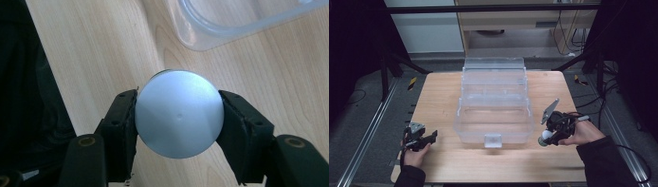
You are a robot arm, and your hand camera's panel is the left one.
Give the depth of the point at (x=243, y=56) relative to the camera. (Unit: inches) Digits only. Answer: 9.6
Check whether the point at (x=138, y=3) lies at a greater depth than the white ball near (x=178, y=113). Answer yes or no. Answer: yes
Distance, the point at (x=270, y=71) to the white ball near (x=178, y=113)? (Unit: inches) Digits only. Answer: 7.9
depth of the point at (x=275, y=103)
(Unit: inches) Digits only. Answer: 9.7
